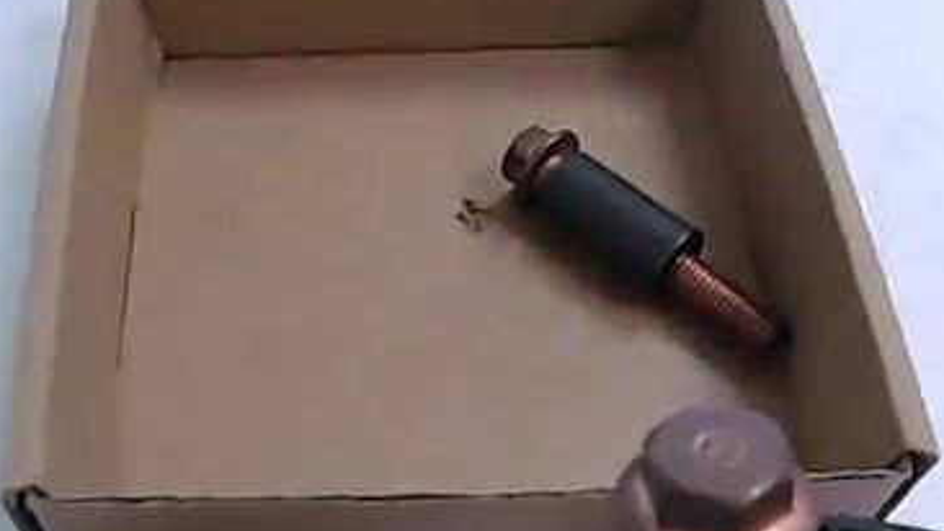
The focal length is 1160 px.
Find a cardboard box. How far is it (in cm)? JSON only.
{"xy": [305, 382], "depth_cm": 24.2}
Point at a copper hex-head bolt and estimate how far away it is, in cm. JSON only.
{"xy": [638, 241], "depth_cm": 25.1}
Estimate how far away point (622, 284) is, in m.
0.256
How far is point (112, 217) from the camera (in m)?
0.246
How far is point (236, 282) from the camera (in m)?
0.255
